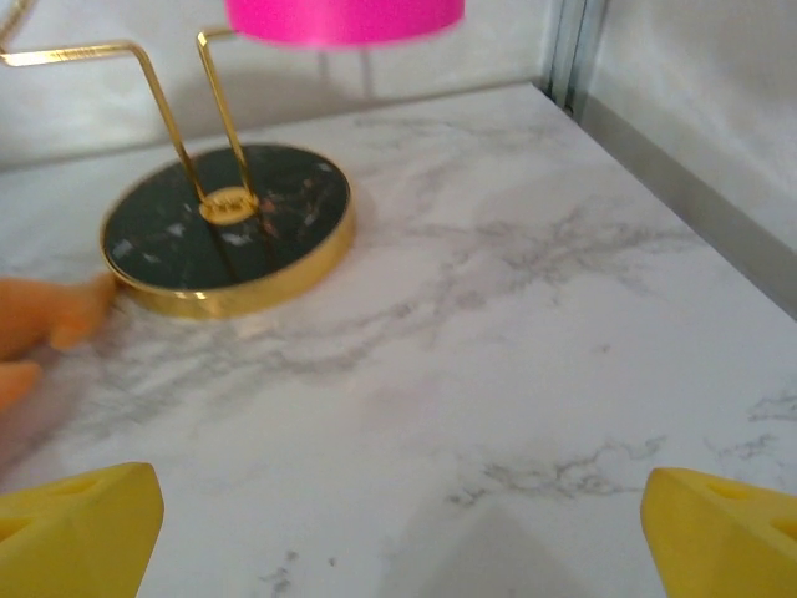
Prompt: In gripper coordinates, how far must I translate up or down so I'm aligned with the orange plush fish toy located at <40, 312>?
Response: down: 0.034 metres

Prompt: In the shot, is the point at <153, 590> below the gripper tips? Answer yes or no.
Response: yes

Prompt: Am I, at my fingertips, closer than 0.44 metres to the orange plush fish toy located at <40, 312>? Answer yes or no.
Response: yes

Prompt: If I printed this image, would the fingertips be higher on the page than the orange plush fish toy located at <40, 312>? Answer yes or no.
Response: no

